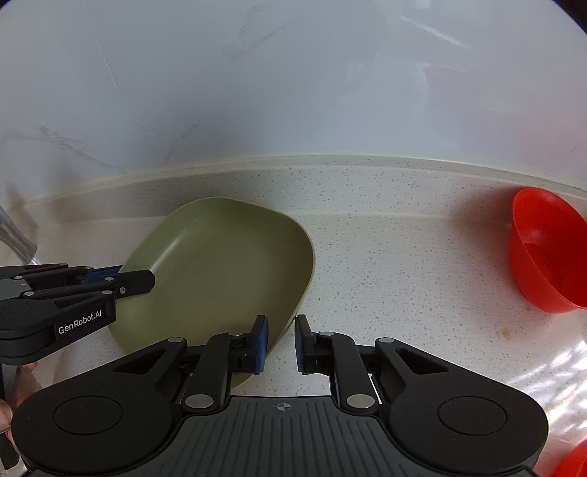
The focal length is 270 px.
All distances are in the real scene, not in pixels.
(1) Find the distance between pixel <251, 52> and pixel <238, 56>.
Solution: 9 millimeters.
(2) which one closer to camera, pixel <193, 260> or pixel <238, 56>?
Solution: Pixel <238, 56>.
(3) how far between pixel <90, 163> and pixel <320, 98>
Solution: 236 millimeters.
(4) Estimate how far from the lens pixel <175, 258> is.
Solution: 198 millimeters.
